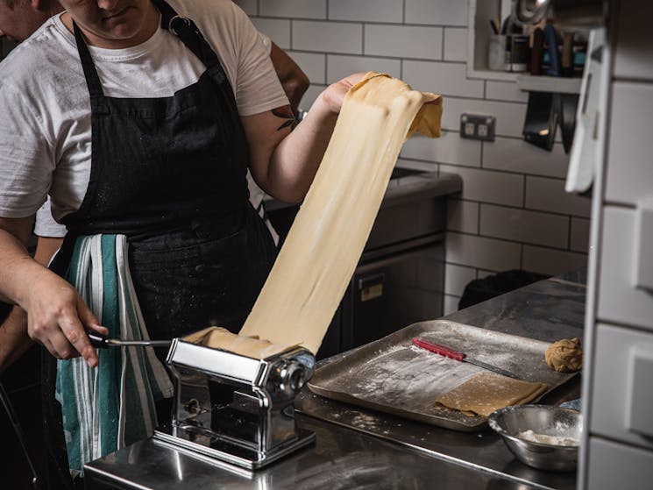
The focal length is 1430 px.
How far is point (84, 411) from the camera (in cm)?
282.5
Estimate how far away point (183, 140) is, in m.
2.817
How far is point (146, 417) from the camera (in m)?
2.829
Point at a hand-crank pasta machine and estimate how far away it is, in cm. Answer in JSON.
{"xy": [237, 404], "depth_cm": 243.0}
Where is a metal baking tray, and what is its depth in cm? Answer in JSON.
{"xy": [429, 372], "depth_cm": 266.4}
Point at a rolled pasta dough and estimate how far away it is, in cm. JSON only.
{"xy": [340, 211], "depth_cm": 258.1}
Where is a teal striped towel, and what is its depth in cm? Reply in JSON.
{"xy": [120, 370], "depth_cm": 281.3}
